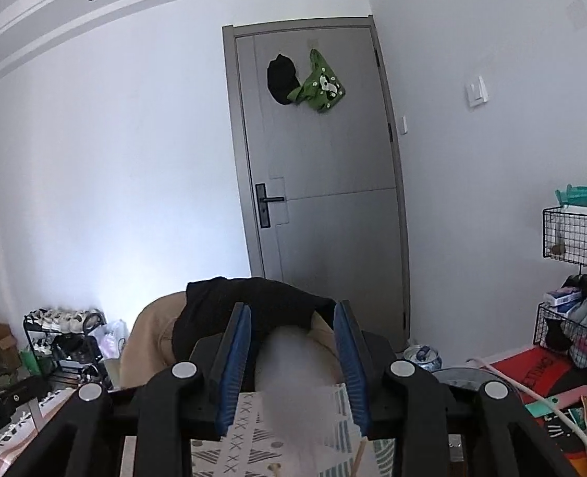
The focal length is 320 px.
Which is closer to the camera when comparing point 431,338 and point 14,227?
point 431,338

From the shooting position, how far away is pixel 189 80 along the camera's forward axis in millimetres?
1566

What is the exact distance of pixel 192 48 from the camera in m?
1.532

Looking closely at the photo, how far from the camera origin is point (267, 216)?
66.82 inches

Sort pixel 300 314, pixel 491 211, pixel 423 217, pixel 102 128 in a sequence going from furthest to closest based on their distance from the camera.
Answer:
pixel 102 128
pixel 423 217
pixel 491 211
pixel 300 314

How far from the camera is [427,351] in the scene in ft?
1.387

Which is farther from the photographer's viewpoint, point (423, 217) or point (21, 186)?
point (21, 186)

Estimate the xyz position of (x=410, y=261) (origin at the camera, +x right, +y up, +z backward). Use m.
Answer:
(0.663, -0.136, -1.734)

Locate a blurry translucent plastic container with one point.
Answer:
(294, 370)

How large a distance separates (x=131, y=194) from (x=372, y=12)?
5.839 feet

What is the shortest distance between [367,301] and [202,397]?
1.815 m

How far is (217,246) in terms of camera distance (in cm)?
172.3

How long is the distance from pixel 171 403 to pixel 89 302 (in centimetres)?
217.0

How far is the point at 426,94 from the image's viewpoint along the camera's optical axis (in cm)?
117.8

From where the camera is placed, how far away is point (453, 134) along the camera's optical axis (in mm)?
1042

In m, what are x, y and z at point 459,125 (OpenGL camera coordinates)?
(0.597, 0.400, -0.987)

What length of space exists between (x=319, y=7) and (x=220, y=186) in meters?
1.213

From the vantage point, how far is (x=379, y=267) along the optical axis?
5.802 ft
